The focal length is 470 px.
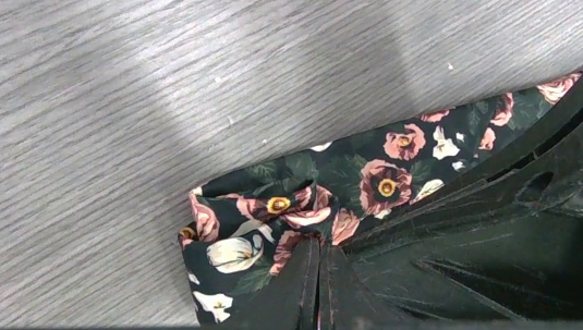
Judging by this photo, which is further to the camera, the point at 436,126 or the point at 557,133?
the point at 436,126

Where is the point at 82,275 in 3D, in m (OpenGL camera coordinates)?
(-0.065, -0.034, -0.148)

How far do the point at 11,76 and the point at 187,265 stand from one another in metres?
0.073

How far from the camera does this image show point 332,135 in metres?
0.177

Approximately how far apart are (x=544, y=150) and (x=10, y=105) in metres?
0.141

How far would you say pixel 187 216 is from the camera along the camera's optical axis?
0.159m

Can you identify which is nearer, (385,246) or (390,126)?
(385,246)

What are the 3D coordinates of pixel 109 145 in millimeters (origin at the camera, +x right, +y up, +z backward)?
(-54, 6, -145)

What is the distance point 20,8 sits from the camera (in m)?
0.130

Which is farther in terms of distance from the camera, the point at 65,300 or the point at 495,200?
the point at 65,300

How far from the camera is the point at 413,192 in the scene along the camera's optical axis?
0.602 feet

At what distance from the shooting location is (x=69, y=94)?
13.9 centimetres

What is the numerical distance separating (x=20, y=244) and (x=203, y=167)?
5.7 cm

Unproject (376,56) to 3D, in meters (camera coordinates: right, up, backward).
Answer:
(0.033, 0.041, -0.179)

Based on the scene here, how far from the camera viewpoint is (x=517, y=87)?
0.214m

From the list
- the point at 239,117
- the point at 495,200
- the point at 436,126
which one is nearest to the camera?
the point at 495,200

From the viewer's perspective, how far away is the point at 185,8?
0.148 metres

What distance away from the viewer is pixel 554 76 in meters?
0.224

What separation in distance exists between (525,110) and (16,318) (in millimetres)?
207

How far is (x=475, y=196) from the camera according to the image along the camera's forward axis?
12.0 cm

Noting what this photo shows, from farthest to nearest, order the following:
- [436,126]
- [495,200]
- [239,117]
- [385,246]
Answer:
1. [436,126]
2. [239,117]
3. [385,246]
4. [495,200]

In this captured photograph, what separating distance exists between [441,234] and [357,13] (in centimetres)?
9.0

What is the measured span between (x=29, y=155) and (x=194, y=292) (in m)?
0.065
